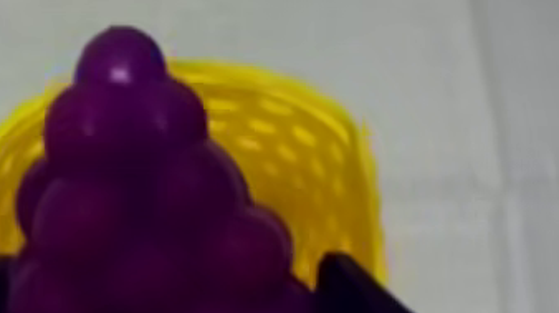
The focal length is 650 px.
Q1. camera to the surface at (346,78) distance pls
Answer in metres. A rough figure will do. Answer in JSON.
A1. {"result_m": 0.41}

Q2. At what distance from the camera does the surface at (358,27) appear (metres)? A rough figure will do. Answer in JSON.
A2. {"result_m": 0.42}

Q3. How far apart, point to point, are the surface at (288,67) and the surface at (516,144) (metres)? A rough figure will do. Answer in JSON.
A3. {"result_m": 0.16}

